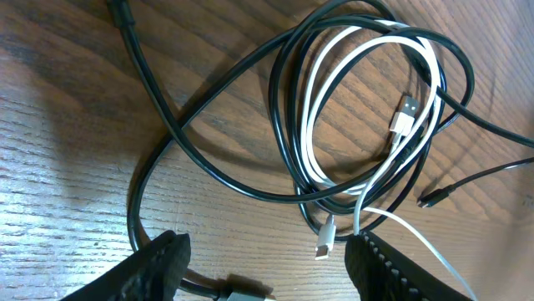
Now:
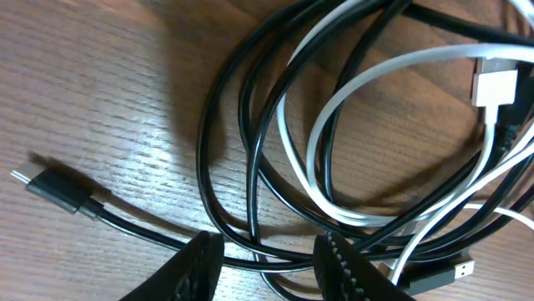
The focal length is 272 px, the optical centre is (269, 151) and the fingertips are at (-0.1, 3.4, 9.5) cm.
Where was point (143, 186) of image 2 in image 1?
[44, 260]
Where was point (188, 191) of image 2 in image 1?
[101, 255]
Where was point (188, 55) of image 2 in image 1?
[101, 128]
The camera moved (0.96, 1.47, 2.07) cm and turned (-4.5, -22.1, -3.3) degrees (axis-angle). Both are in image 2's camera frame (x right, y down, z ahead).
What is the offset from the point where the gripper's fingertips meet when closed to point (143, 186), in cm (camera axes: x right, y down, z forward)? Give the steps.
Same point in image 1: (44, 260)
Lens distortion: small
With the camera's turn undone = (44, 260) rotated by (4.5, 22.1, 3.3) degrees = (182, 210)
Parallax in x = 182 - 143 = 39 px
Pixels from centre = 182 - 269 = -87 px
Depth = (focal length * move right - pixels from centre * move ahead) / parallax = (272 * 0.96 - (-87) * 2.07) / 39 = (261.12 - (-180.09)) / 39 = 441.21 / 39 = 11.3 cm
Right of the camera = (x - centre x) * depth / focal length = (143 - 269) * 11.3 / 272 = -5.2 cm
Down from the camera = (y - centre y) * depth / focal length = (186 - 151) * 11.3 / 272 = 1.5 cm
From the fingertips = (right, down, depth) - fingertips = (-5.2, 1.5, 11.3) - (-0.1, 3.4, 9.5) = (-5.1, -1.9, 1.8) cm
Is that point where the fingertips would close? no
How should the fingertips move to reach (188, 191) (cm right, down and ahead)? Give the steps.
Same point in image 1: (101, 255)
Lens distortion: small
With the camera's turn undone = (101, 255) rotated by (4.5, 22.1, 3.3) degrees = (221, 213)
Parallax in x = 221 - 188 = 33 px
Pixels from centre = 221 - 269 = -48 px
Depth = (focal length * move right - pixels from centre * move ahead) / parallax = (272 * 0.96 - (-48) * 2.07) / 33 = (261.12 - (-99.36)) / 33 = 360.48 / 33 = 10.9 cm
Right of the camera = (x - centre x) * depth / focal length = (188 - 269) * 10.9 / 272 = -3.2 cm
Down from the camera = (y - centre y) * depth / focal length = (191 - 151) * 10.9 / 272 = 1.6 cm
From the fingertips = (right, down, depth) - fingertips = (-3.2, 1.6, 10.9) - (-0.1, 3.4, 9.5) = (-3.1, -1.8, 1.4) cm
Is that point where the fingertips would close? no
